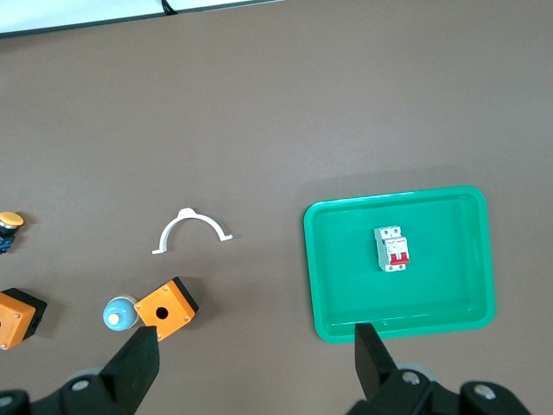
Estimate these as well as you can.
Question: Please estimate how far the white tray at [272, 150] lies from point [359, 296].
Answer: No white tray in view, so I can't say.

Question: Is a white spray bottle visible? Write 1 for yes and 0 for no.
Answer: 0

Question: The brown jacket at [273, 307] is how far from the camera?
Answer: This image doesn't seem to have a brown jacket in it.

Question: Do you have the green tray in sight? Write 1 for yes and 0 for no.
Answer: 1

